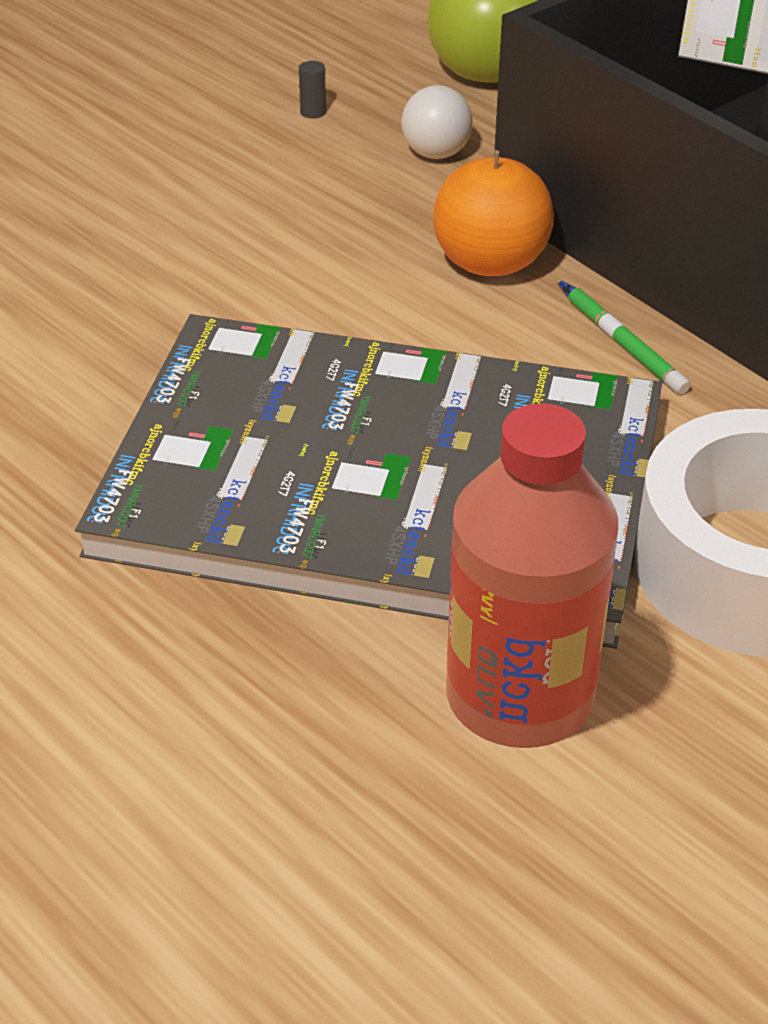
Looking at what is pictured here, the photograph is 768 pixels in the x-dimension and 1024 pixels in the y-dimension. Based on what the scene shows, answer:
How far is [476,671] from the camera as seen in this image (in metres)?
0.648

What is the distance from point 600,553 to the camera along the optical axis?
0.607 metres

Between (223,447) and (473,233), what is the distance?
19.4 centimetres

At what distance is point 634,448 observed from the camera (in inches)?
30.62

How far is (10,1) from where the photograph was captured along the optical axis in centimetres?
115.0

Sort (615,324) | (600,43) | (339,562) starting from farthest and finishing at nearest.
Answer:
(600,43)
(615,324)
(339,562)

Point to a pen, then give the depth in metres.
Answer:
(626, 338), 0.855 metres

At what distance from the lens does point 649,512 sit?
0.708 meters

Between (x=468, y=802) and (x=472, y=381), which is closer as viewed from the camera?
(x=468, y=802)

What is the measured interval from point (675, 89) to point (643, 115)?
18.7 centimetres

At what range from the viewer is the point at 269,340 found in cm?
83.8

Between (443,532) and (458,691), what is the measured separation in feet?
0.306

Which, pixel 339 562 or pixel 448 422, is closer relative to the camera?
pixel 339 562

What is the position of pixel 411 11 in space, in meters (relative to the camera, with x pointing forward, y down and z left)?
(1.140, -0.348, -0.019)

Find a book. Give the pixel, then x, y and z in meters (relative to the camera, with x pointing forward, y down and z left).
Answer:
[341, 462], at (0.770, -0.023, 0.020)

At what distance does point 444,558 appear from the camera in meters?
0.724

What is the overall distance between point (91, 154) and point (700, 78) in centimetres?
37.7

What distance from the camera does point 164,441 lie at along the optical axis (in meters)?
0.780

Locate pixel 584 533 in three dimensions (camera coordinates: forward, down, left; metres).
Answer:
(0.602, 0.008, -0.074)
